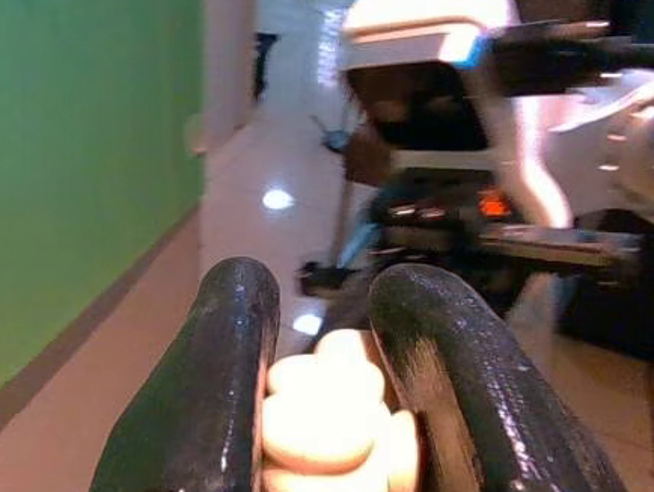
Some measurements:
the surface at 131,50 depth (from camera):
0.478 metres.
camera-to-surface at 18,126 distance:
0.382 metres.
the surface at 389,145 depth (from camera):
0.202 metres.
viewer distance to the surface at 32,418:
0.484 metres.
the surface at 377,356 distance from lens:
0.098 metres.
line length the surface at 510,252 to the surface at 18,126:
0.331 metres.
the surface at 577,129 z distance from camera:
0.287 metres.
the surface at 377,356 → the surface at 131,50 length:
0.449 metres.
